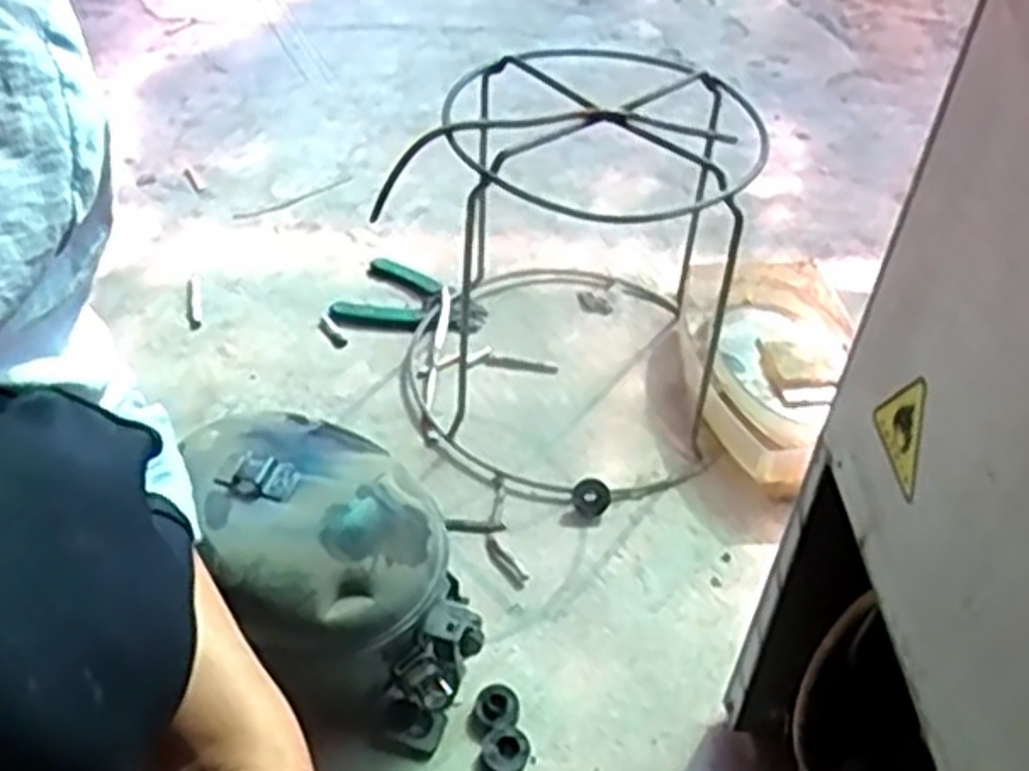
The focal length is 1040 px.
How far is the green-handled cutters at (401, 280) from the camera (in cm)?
94.5
